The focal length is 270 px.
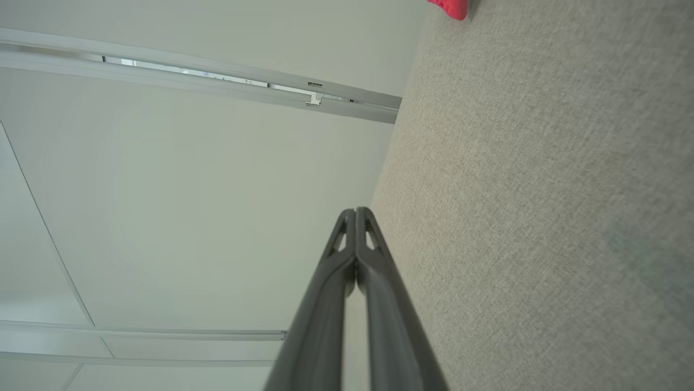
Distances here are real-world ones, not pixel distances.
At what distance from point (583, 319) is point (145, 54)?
2.684ft

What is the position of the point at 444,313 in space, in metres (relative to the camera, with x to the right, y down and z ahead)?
(0.079, 0.095, 0.216)

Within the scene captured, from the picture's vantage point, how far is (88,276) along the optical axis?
0.889 m

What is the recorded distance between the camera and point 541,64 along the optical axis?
15.2cm

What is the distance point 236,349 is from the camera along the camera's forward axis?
1.149 meters

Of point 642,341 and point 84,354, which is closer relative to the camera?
point 642,341

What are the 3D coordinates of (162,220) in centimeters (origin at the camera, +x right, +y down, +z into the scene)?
(-56.7, 7.4, 81.1)

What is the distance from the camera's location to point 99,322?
1.004 metres

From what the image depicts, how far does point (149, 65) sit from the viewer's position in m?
0.596

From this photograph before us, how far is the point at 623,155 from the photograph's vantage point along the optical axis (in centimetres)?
10.9

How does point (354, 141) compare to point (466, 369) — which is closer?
point (466, 369)

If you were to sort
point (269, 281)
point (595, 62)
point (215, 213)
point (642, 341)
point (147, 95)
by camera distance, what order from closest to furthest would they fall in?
1. point (642, 341)
2. point (595, 62)
3. point (147, 95)
4. point (215, 213)
5. point (269, 281)

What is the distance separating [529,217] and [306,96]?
0.622 m

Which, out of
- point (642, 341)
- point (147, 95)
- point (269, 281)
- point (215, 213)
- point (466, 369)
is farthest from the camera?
point (269, 281)

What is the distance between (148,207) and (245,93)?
0.467 meters

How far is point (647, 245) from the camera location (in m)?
0.099

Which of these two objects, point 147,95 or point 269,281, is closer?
point 147,95

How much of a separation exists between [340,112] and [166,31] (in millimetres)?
430

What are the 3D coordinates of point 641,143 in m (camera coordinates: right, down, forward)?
(0.120, -0.022, 0.103)

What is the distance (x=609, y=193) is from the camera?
113 mm

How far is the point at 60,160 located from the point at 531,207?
1.024m

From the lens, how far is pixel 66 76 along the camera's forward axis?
0.581 metres

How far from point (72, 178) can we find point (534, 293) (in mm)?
1037
